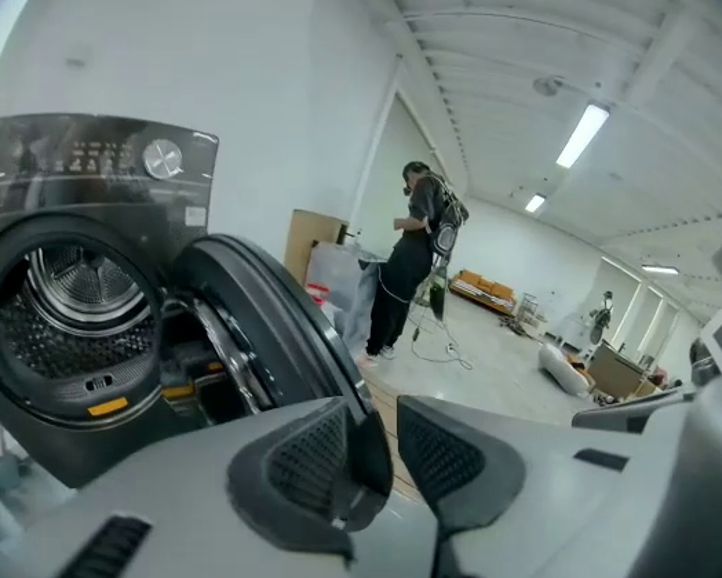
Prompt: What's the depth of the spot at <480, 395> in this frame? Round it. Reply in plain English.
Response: 1.6 metres from the camera.

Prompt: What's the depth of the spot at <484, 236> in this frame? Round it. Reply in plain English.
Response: 4.8 metres from the camera.

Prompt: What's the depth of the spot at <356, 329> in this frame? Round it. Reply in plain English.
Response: 1.6 metres from the camera.

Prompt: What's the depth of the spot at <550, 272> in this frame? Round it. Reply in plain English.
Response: 3.9 metres from the camera.

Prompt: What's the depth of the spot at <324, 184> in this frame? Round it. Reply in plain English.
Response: 1.5 metres from the camera.

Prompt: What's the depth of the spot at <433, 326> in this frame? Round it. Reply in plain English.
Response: 2.8 metres from the camera.

